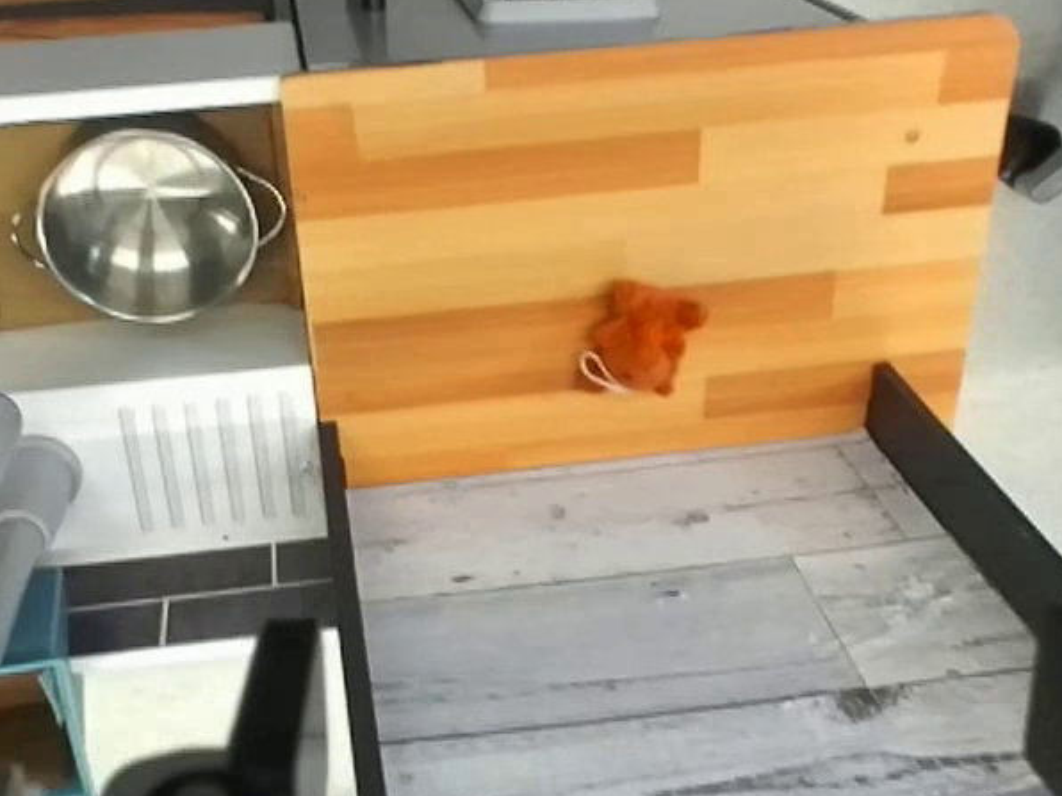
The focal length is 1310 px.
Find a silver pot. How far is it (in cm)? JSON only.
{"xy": [141, 230], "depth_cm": 73.3}
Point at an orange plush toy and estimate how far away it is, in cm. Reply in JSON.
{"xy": [633, 355], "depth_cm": 74.4}
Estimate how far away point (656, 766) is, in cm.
56.6
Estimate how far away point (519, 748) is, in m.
0.583
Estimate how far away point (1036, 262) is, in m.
1.346
